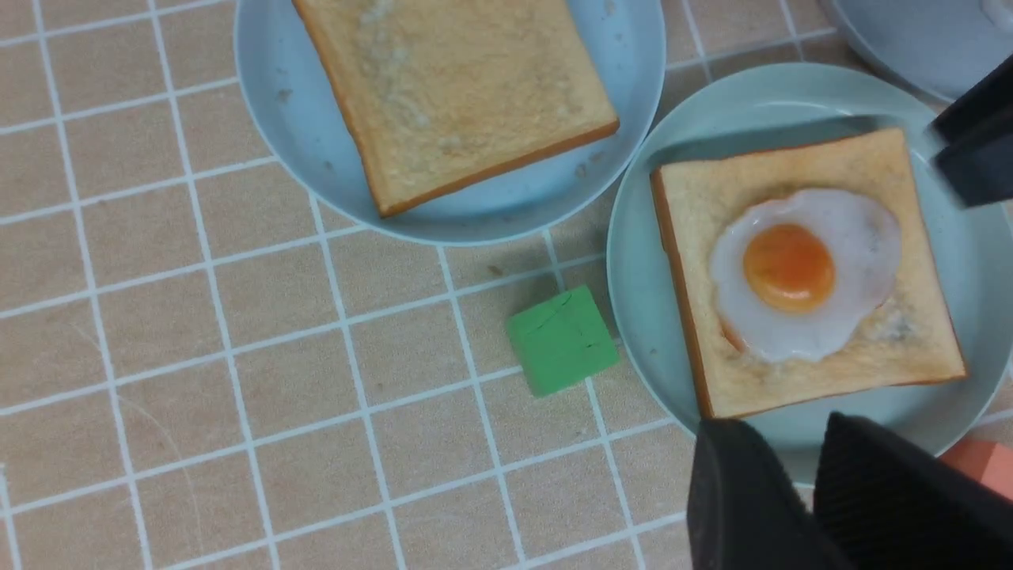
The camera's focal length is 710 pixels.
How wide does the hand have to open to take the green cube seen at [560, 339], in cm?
3.7 centimeters

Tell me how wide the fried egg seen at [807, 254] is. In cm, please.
8.1 centimeters

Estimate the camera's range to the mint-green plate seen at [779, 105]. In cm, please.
33.8 centimeters

